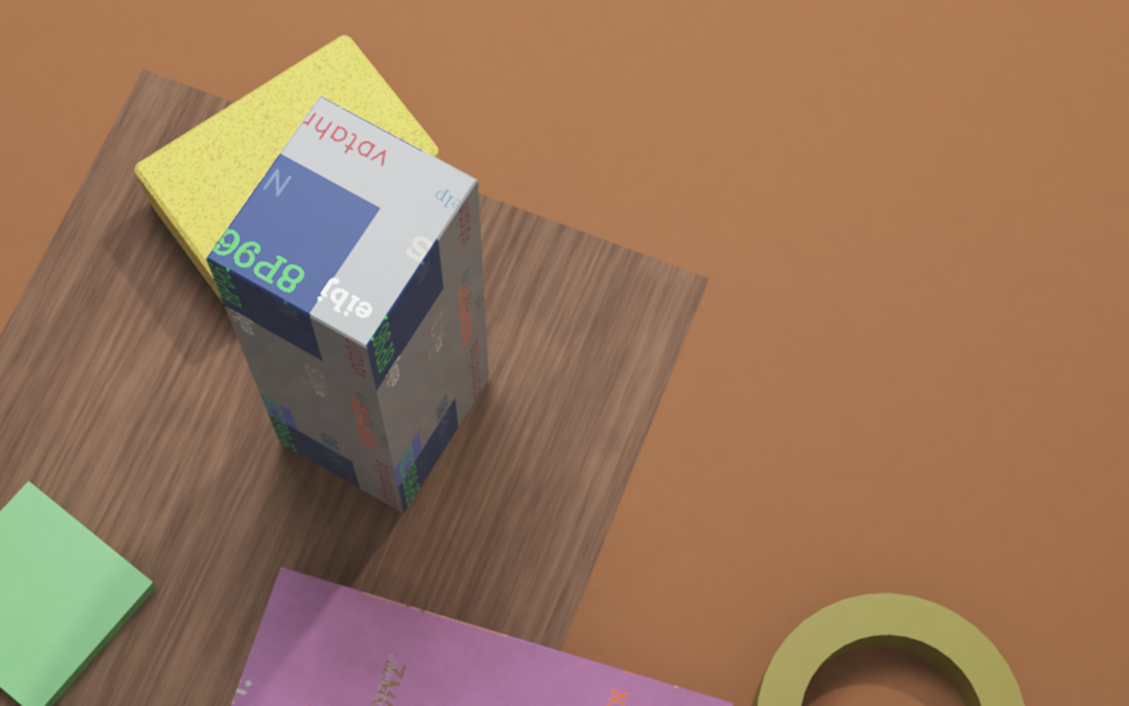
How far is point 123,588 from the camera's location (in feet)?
2.644

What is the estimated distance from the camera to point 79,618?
801 mm

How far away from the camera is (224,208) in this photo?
2.735 ft

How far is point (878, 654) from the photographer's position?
81.1 centimetres

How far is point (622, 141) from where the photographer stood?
89.3cm

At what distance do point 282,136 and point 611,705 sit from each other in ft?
0.942

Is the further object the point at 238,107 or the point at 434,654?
the point at 238,107

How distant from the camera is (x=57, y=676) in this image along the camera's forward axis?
2.600ft

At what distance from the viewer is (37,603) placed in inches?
31.61

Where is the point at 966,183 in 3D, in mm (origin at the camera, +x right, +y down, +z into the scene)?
(187, -79, 889)

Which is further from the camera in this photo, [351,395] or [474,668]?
[474,668]

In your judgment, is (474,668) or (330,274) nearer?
(330,274)

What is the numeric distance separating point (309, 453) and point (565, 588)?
0.410 ft

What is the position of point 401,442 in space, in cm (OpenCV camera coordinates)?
(-6.4, 3.5, 75.4)

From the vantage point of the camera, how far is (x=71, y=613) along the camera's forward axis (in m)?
0.802

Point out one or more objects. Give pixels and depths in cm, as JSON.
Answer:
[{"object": "box", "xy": [359, 300], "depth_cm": 64.0}]

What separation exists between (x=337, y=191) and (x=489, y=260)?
0.726 ft

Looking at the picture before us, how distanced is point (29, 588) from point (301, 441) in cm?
12.9
